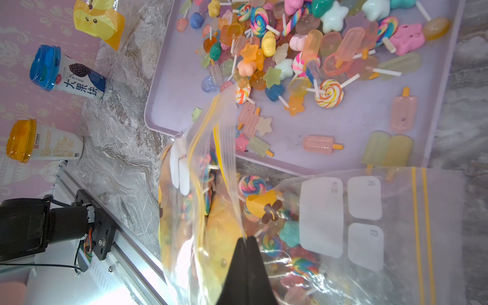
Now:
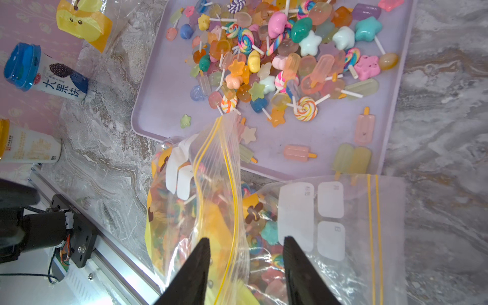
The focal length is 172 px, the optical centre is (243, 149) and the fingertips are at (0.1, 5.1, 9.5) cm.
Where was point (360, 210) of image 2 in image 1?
[401, 211]
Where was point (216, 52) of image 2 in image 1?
[227, 37]
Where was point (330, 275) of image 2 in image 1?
[364, 287]
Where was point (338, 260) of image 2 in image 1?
[375, 269]
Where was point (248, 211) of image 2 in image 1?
[265, 210]
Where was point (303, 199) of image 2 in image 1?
[330, 196]
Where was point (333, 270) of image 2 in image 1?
[368, 282]
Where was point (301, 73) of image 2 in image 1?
[323, 53]
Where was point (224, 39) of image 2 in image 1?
[235, 23]
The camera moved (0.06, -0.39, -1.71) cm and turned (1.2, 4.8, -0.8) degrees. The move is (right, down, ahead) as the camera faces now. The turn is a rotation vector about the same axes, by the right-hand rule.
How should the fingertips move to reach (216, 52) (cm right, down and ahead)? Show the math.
Match in image 1: (227, 37)
Lens distortion: small
With the camera's turn undone = (227, 37) rotated by (-1.2, -4.8, 0.8) degrees = (214, 41)
Parallax in y = 41 - 52 = -11 px
Pixels from centre = 41 - 149 = -108 px
Depth = (focal length · move down - pixels from centre · move ahead) / parallax = (172 · (-0.39) - (-108) · (-1.71)) / (-11) = (-67.08 - 184.68) / (-11) = -251.76 / (-11) = 22.9 cm
Right of the camera ≈ -3.7 cm
Down from the camera ≈ -12.1 cm
Offset = (right, down, depth) - fingertips = (-3.7, -12.1, 22.9) - (0.1, 5.1, 9.5) = (-3.8, -17.2, 13.4) cm
Between the fingers? no
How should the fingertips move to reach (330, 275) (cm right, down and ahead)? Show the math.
Match in image 1: (364, 287)
Lens distortion: small
With the camera's turn undone = (364, 287) rotated by (-1.2, -4.8, 0.8) degrees = (344, 287)
Parallax in x = 344 - 330 = 14 px
Pixels from centre = 344 - 243 = 101 px
Depth = (focal length · move right - pixels from centre · move ahead) / parallax = (172 · 0.06 - 101 · (-1.71)) / 14 = (10.32 - (-172.71)) / 14 = 183.03 / 14 = 13.1 cm
Right of the camera ≈ 6.6 cm
Down from the camera ≈ 9.0 cm
Offset = (right, down, depth) - fingertips = (6.6, 9.0, 13.1) - (0.1, 5.1, 9.5) = (6.5, 3.9, 3.6) cm
Between the fingers? no
